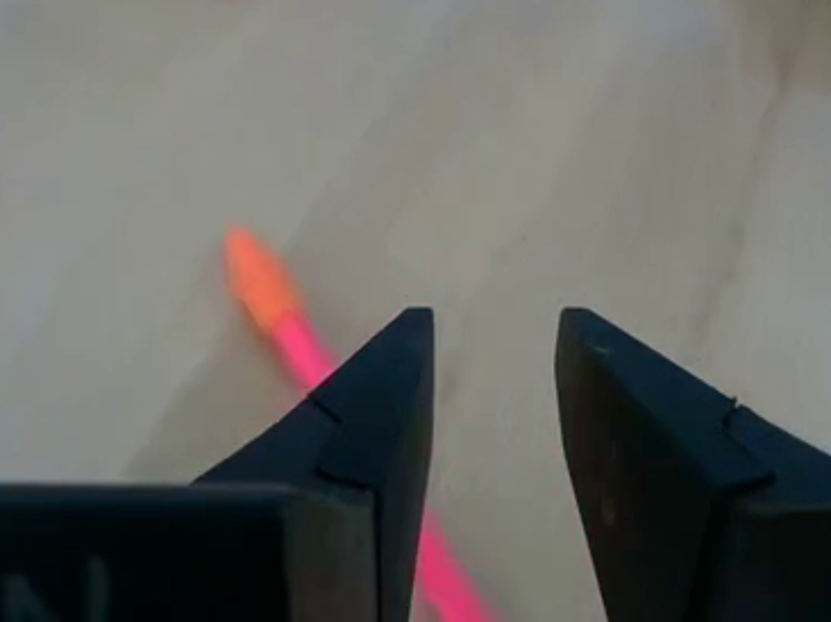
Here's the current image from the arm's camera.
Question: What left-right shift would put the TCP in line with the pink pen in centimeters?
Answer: left: 4.8

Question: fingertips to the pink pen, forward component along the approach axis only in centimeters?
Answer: 4.9

